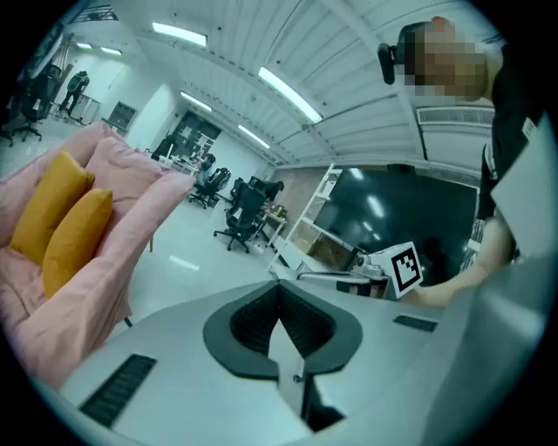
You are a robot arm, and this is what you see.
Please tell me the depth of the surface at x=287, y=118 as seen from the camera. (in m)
2.66 m
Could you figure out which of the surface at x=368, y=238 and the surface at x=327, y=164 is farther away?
The surface at x=327, y=164
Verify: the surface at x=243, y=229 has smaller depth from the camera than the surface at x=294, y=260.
Yes
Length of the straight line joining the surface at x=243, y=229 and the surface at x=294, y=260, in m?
1.21 m
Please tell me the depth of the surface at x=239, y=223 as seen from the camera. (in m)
1.86 m
